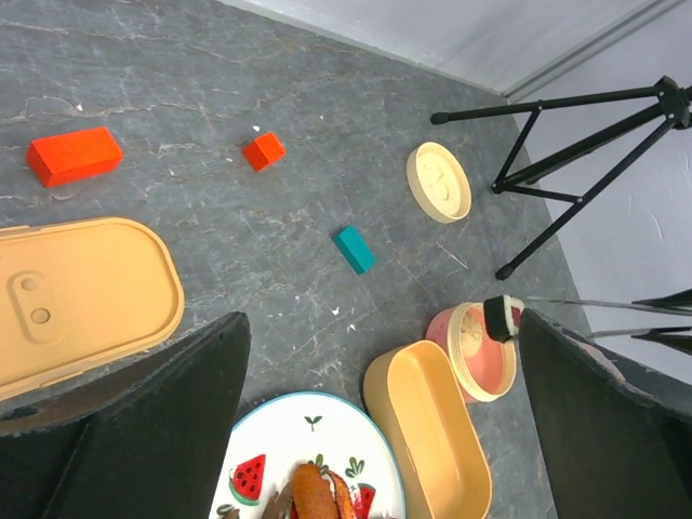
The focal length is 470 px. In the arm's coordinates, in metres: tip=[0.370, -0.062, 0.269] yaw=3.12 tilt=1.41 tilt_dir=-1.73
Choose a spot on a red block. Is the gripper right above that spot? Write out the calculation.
Red block: pixel (76, 156)
Where the gripper would land: (144, 416)
Gap right in the picture: about -0.090 m
Gap up in the picture: about 0.162 m
Picture right, in the arm's axes = (cos(yaw), sin(yaw)) = (cos(3.12), sin(3.12)) = (-1.000, 0.022)
Picture up, in the arm's axes = (-sin(yaw), cos(yaw)) = (-0.022, -1.000)
Move = gap right * picture right + gap up * picture up = -0.090 * (-1.000, 0.022) + 0.162 * (-0.022, -1.000) = (0.086, -0.164) m
Goal = tip + move = (0.370, -0.062) + (0.086, -0.164) = (0.456, -0.226) m
Length of the move = sqrt(0.086^2 + (-0.164)^2) = 0.185 m
Lined up (within 0.02 m)? 0.185 >= 0.02, so no
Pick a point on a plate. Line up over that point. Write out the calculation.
Plate: pixel (305, 427)
Where the gripper would land: (144, 416)
Gap right in the picture: about 0.130 m
Gap up in the picture: about 0.004 m
Picture right, in the arm's axes = (cos(yaw), sin(yaw)) = (cos(3.12), sin(3.12)) = (-1.000, 0.022)
Picture up, in the arm's axes = (-sin(yaw), cos(yaw)) = (-0.022, -1.000)
Move = gap right * picture right + gap up * picture up = 0.130 * (-1.000, 0.022) + 0.004 * (-0.022, -1.000) = (-0.130, -0.001) m
Goal = tip + move = (0.370, -0.062) + (-0.130, -0.001) = (0.240, -0.063) m
Length of the move = sqrt((-0.130)^2 + (-0.001)^2) = 0.130 m
Lined up to begin with (within 0.02 m)? 0.130 >= 0.02, so no
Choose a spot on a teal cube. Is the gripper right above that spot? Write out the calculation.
Teal cube: pixel (356, 253)
Where the gripper would land: (144, 416)
Gap right in the picture: about 0.173 m
Gap up in the picture: about 0.185 m
Picture right, in the arm's axes = (cos(yaw), sin(yaw)) = (cos(3.12), sin(3.12)) = (-1.000, 0.022)
Picture up, in the arm's axes = (-sin(yaw), cos(yaw)) = (-0.022, -1.000)
Move = gap right * picture right + gap up * picture up = 0.173 * (-1.000, 0.022) + 0.185 * (-0.022, -1.000) = (-0.177, -0.181) m
Goal = tip + move = (0.370, -0.062) + (-0.177, -0.181) = (0.193, -0.243) m
Length of the move = sqrt((-0.177)^2 + (-0.181)^2) = 0.253 m
Lined up (within 0.02 m)? 0.253 >= 0.02, so no
